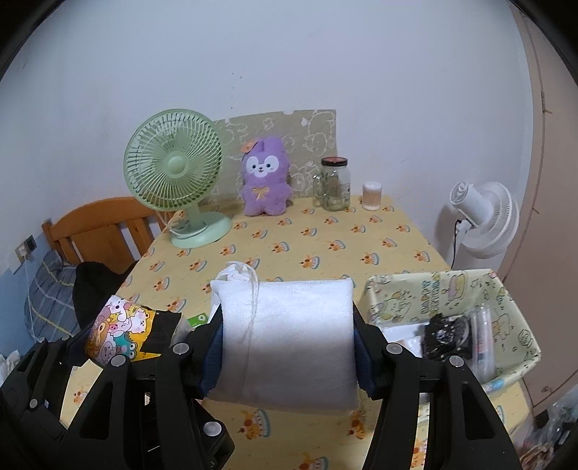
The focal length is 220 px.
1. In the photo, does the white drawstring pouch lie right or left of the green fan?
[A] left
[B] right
[B] right
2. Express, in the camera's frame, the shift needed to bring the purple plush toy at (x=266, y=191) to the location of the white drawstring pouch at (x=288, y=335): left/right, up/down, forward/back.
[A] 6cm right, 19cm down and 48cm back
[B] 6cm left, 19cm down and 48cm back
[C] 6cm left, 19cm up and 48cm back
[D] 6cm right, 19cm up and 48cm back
[A] 6cm right, 19cm down and 48cm back
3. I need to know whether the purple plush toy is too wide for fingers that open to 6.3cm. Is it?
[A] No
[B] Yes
[B] Yes
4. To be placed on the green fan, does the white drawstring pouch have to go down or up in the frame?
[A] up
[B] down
[A] up
